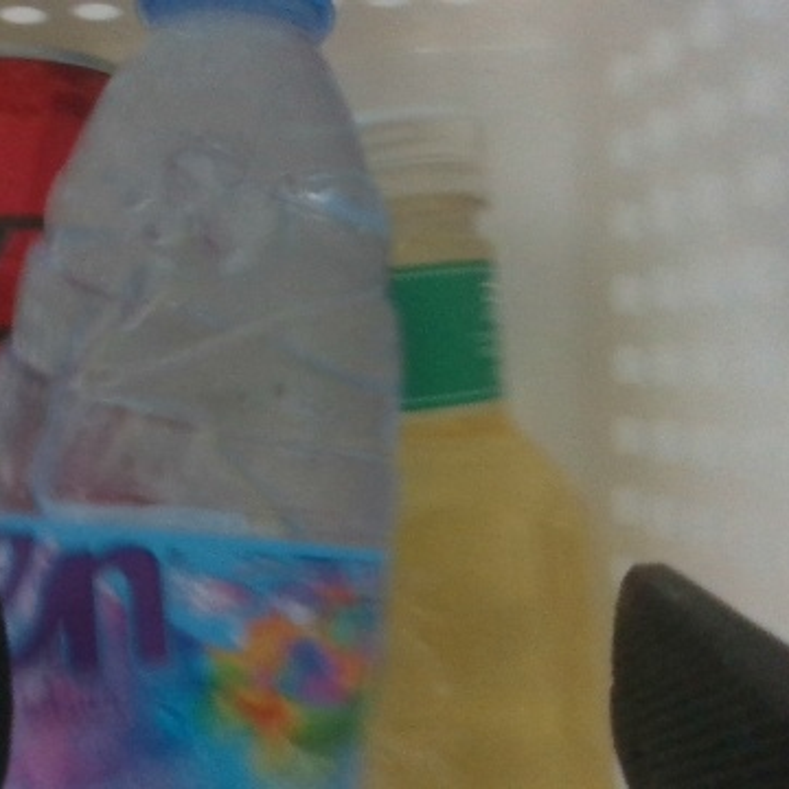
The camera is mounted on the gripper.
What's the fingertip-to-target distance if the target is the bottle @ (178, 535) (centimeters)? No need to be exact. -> Looks like 5 centimeters.
